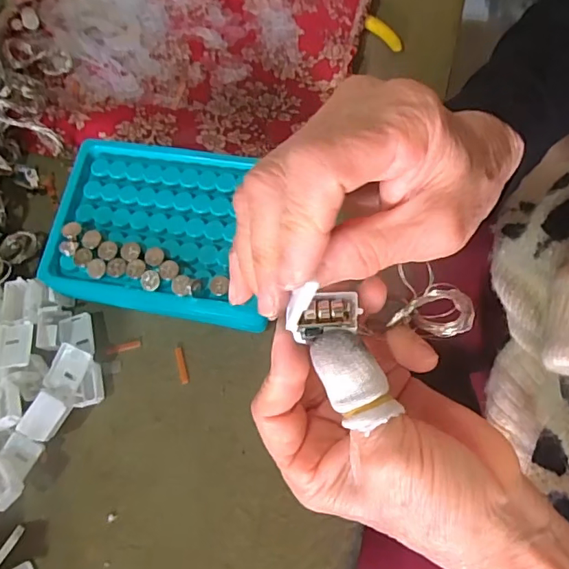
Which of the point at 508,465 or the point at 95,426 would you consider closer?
the point at 508,465

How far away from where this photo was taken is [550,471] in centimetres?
27.8

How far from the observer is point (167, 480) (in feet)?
0.905

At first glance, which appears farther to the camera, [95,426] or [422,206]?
[95,426]

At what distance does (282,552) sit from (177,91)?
305mm

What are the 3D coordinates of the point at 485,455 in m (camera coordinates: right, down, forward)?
(0.082, 0.070, 0.198)

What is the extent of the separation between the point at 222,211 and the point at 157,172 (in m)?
0.051

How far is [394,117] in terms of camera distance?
15.9 cm

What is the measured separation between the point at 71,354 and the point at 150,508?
0.325 ft

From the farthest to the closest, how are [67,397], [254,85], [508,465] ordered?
[254,85], [67,397], [508,465]

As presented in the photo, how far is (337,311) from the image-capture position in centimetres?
19.7

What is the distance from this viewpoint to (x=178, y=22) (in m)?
0.377

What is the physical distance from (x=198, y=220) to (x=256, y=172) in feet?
0.434

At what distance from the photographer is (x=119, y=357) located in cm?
30.4

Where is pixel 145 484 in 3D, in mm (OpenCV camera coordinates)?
(-79, 113, 277)

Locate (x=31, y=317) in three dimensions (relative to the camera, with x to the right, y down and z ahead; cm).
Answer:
(-15.1, 2.0, 29.7)

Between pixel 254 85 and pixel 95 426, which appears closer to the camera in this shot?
pixel 95 426

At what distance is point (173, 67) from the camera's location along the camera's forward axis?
0.363 meters

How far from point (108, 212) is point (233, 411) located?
0.141 m

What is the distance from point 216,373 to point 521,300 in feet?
0.630

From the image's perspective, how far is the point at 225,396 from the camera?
288mm

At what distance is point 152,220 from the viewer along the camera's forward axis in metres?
0.298

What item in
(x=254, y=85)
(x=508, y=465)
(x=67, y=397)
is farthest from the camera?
(x=254, y=85)
